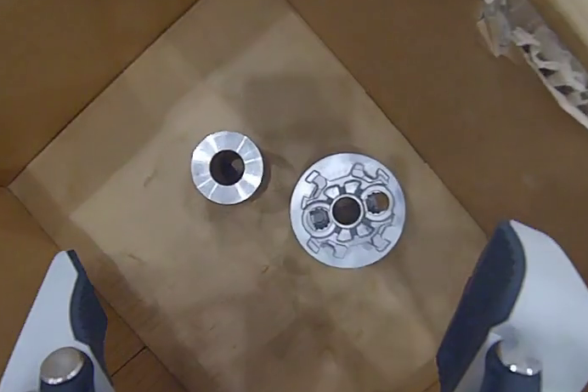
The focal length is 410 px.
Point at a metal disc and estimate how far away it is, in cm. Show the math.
Location: (347, 205)
Edges: (290, 210), (404, 210)
Span in pixels = 404 - 290 = 114 px
Real span ≈ 6.1 cm
Depth = focal length · real span / span in pixels = 410 · 6.1 / 114 = 21.9 cm
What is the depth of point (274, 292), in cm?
27.2
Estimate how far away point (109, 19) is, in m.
0.22
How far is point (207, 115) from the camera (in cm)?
26.7
